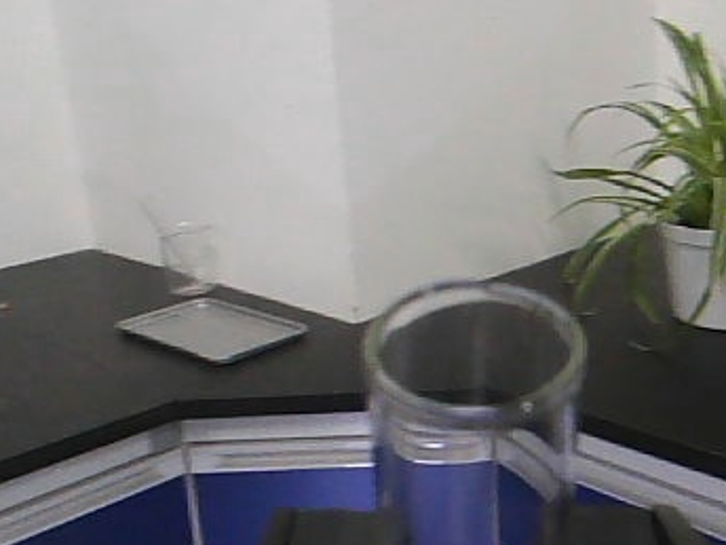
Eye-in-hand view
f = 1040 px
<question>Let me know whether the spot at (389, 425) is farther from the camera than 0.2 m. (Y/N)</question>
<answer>N</answer>
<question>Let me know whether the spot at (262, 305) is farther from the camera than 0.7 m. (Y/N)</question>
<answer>Y</answer>
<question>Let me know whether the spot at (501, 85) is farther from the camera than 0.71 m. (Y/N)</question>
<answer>Y</answer>
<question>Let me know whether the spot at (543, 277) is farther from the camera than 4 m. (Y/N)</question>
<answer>N</answer>
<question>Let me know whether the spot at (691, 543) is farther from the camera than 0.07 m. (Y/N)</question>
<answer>Y</answer>
